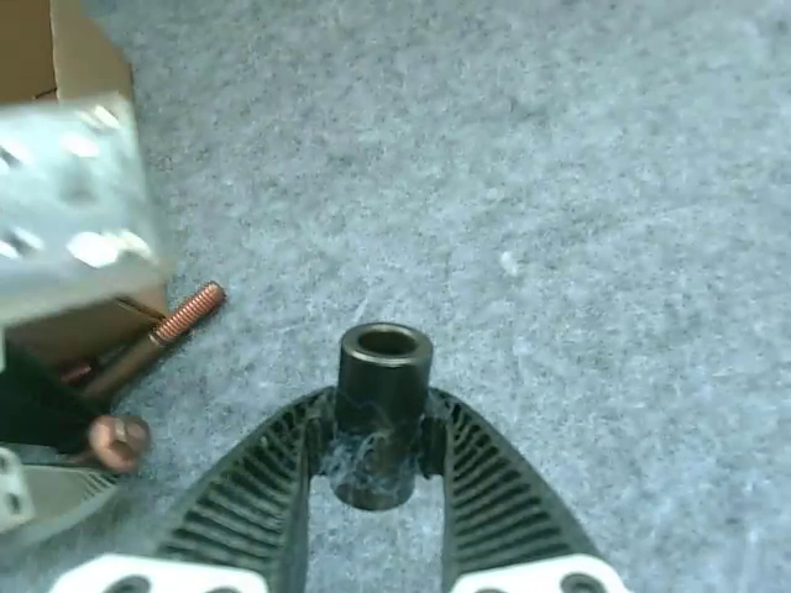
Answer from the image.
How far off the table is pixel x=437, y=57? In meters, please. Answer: Its height is 0.000 meters.
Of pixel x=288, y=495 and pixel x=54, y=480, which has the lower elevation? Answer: It's pixel x=54, y=480.
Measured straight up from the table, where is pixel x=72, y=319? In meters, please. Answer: Its height is 0.030 meters.
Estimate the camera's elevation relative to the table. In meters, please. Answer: The camera is at 0.180 meters.
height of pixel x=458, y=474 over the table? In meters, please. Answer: Its height is 0.079 meters.
